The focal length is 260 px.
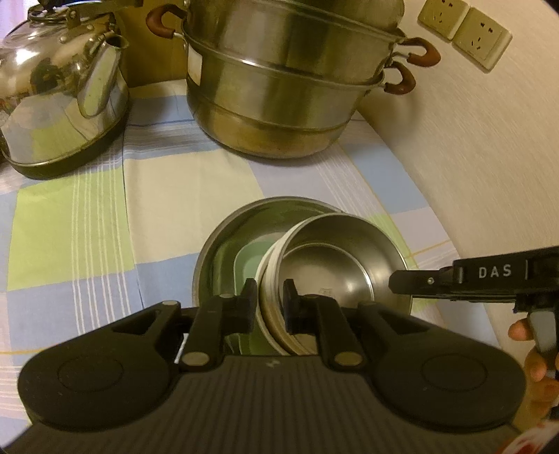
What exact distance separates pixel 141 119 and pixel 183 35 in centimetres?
15.5

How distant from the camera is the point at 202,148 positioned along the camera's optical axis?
1.127 ft

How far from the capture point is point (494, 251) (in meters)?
0.310

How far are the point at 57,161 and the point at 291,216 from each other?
0.302 metres

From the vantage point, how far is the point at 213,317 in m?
0.084

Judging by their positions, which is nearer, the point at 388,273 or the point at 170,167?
the point at 388,273

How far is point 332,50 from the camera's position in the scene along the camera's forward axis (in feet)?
0.720

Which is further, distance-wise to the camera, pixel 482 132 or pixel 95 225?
pixel 482 132

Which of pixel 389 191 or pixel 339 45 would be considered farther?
pixel 389 191

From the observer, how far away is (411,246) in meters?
0.345

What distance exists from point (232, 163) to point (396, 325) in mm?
304

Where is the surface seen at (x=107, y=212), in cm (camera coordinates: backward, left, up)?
(-26.0, 19.3, 1.1)

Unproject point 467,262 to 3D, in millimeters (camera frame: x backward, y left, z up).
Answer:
(-110, -105, -22)

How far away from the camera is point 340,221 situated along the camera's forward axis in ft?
0.612

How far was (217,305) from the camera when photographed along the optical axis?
9.6cm

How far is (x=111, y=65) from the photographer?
0.574 ft

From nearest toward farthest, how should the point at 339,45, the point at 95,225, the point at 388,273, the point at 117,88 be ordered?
the point at 388,273 → the point at 339,45 → the point at 95,225 → the point at 117,88

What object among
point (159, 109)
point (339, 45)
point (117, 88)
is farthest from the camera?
point (159, 109)

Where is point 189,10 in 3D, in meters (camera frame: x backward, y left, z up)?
(-0.222, 0.099, 0.251)

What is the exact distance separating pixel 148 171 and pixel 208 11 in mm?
207

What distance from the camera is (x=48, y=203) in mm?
239

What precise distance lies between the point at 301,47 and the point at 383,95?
0.323 meters

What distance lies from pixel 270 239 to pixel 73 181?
10.58 inches
